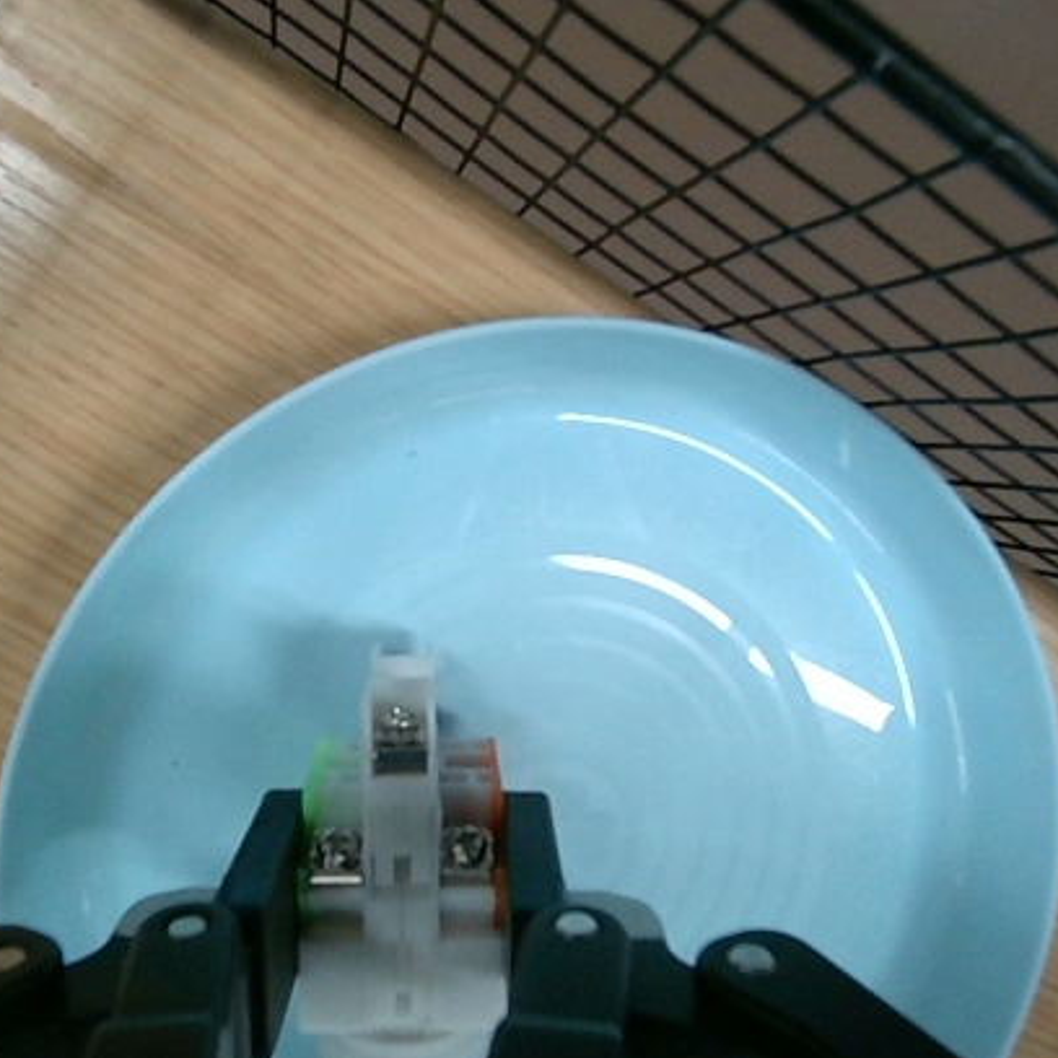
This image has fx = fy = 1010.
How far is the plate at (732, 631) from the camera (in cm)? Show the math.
True span ≈ 16.5 cm
Edges: (75, 602), (1057, 729)
Span in pixels = √((1057 - 75)² + (729 - 602)²) = 990 px
Distance from the camera = focal length · true span / span in pixels = 1010 · 16.5 / 990 = 16.8 cm
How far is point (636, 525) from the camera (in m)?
0.177
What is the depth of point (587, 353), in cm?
16.1
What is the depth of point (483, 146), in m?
0.325
